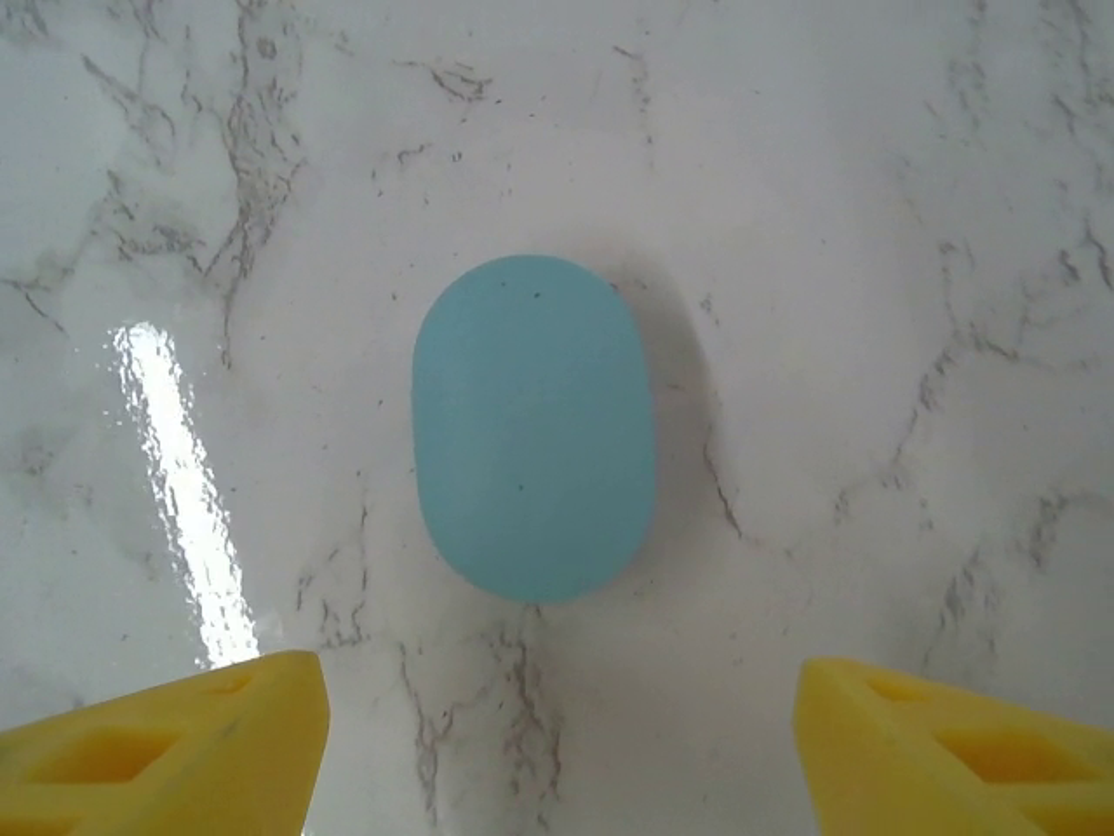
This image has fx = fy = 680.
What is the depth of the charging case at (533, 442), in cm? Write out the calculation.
Physical size ~ 5.8 cm
Opposite edges: (525, 256), (541, 602)
Size in pixels = sqrt((541 - 525)**2 + (602 - 256)**2) = 346 px
Distance from the camera = focal length * physical size / size in pixels = 680 * 5.8 / 346 = 11.4 cm
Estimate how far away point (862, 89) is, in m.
0.145
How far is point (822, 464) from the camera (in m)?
0.135
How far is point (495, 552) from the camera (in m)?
0.109
